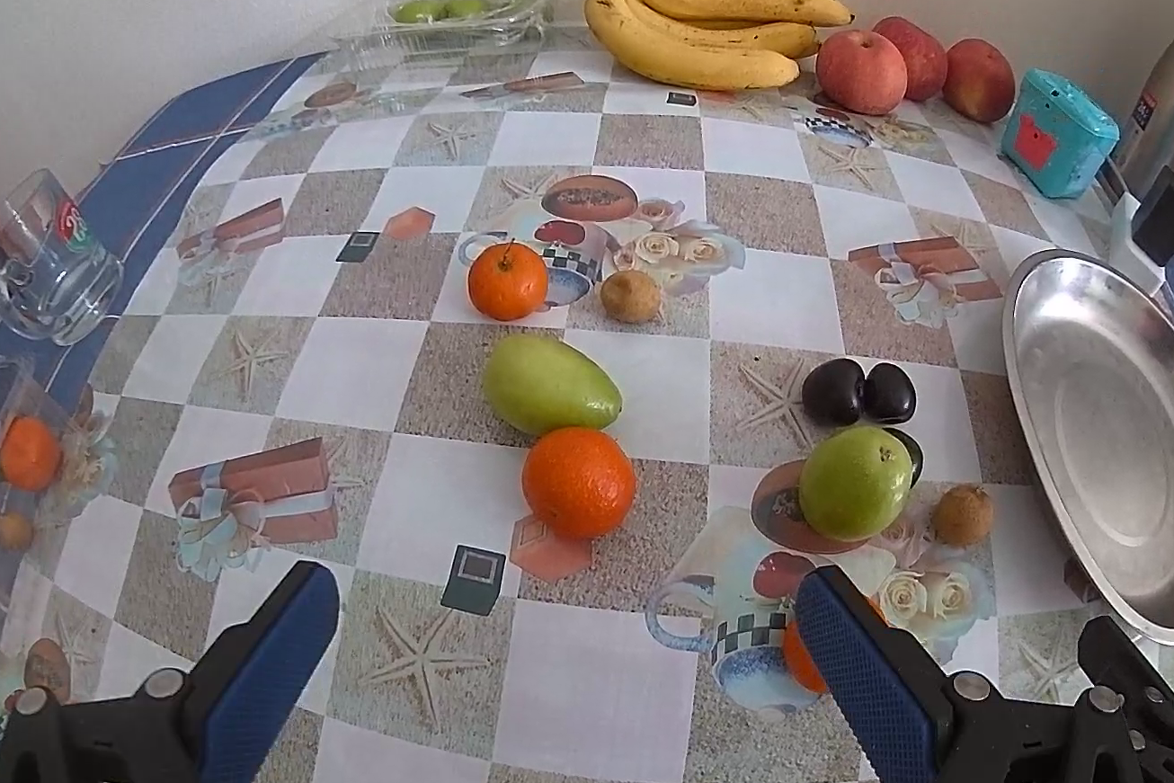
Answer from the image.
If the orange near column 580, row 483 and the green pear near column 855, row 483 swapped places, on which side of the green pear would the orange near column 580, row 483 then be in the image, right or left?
right
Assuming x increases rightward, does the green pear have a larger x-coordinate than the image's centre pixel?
yes
